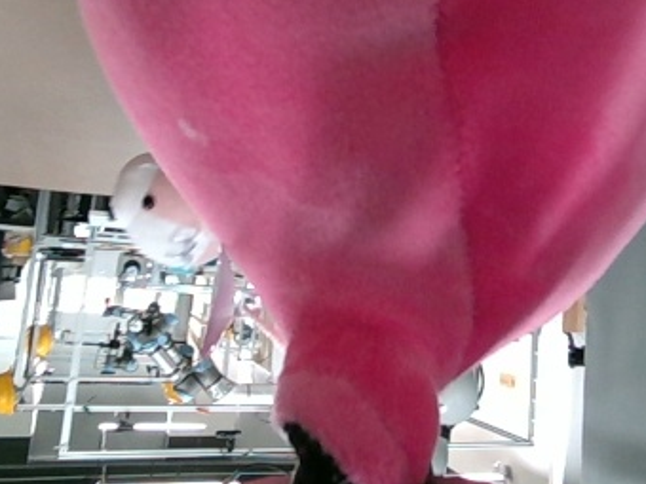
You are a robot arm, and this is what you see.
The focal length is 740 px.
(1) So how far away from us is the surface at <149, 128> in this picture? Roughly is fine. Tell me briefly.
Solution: Close to 140 mm.
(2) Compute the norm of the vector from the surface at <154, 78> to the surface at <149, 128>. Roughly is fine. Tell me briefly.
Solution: Somewhere around 11 mm.
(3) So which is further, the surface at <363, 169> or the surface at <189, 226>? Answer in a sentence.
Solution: The surface at <189, 226> lies farther out.
